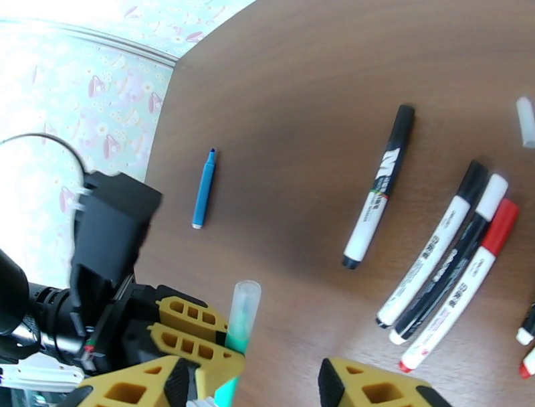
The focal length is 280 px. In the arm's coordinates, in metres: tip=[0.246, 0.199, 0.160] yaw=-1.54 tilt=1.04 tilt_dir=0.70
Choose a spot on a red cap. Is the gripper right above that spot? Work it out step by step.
Red cap: at (495, 237)
Where the gripper would land: (398, 323)
Error right in the image ≈ 0.082 m
Error up in the image ≈ 0.049 m
Image right, in the arm's axes = (cos(yaw), sin(yaw)) = (cos(-1.54), sin(-1.54)) = (0.031, -1.000)
Image up, in the arm's axes = (-sin(yaw), cos(yaw)) = (1.000, 0.031)
Move = error right × image right + error up × image up = 0.082 × (0.031, -1.000) + 0.049 × (1.000, 0.031) = (0.052, -0.080) m
New position = tip + move = (0.246, 0.199) + (0.052, -0.080) = (0.298, 0.119) m
Distance to move = √(0.052² + (-0.080)²) = 0.095 m
Lined up (within 0.02 m)? 0.095 ≥ 0.02, so no
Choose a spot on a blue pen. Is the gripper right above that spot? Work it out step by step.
Blue pen: at (203, 194)
Where the gripper would land: (398, 323)
Error right in the image ≈ -0.265 m
Error up in the image ≈ 0.175 m
Image right, in the arm's axes = (cos(yaw), sin(yaw)) = (cos(-1.54), sin(-1.54)) = (0.031, -1.000)
Image up, in the arm's axes = (-sin(yaw), cos(yaw)) = (1.000, 0.031)
Move = error right × image right + error up × image up = -0.265 × (0.031, -1.000) + 0.175 × (1.000, 0.031) = (0.167, 0.270) m
New position = tip + move = (0.246, 0.199) + (0.167, 0.270) = (0.413, 0.469) m
Distance to move = √(0.167² + 0.270²) = 0.317 m
Lined up (within 0.02 m)? 0.317 ≥ 0.02, so no
